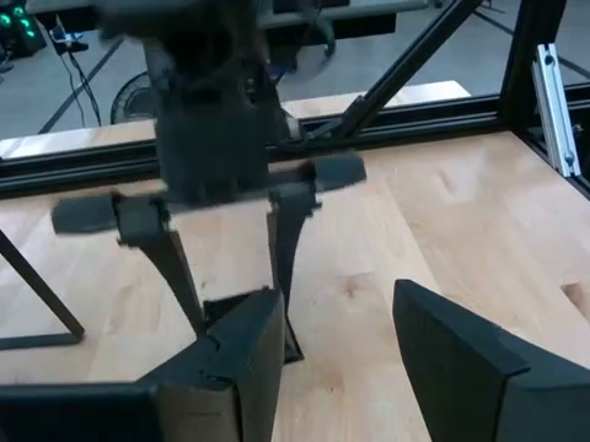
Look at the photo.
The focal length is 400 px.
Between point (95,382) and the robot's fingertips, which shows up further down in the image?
Point (95,382)
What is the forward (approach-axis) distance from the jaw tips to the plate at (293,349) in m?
0.147 m
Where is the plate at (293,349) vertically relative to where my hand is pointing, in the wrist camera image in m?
0.131 m down
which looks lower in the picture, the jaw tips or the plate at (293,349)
The plate at (293,349)
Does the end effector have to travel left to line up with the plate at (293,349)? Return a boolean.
True
